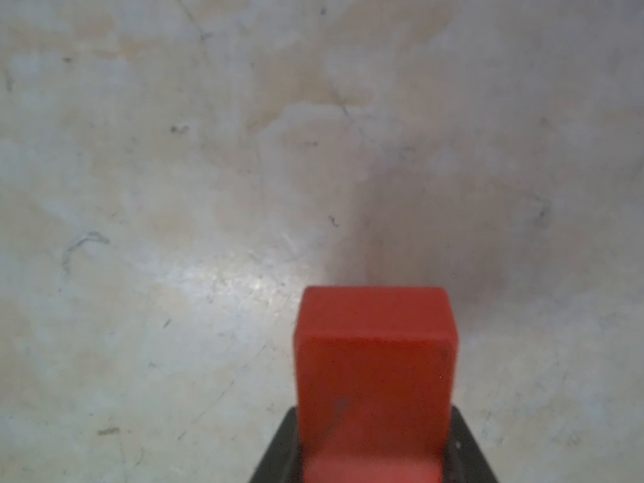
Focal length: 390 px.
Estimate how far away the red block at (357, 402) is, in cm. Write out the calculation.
Physical size ≈ 2.8 cm
Edge pixels: (298, 402), (450, 402)
Size in the image = 450 - 298 = 152 px
Distance = focal length × physical size / size in the image = 390 × 2.8 / 152 = 7.2 cm
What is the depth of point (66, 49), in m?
0.084
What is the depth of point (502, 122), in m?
0.087
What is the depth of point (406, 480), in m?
0.080
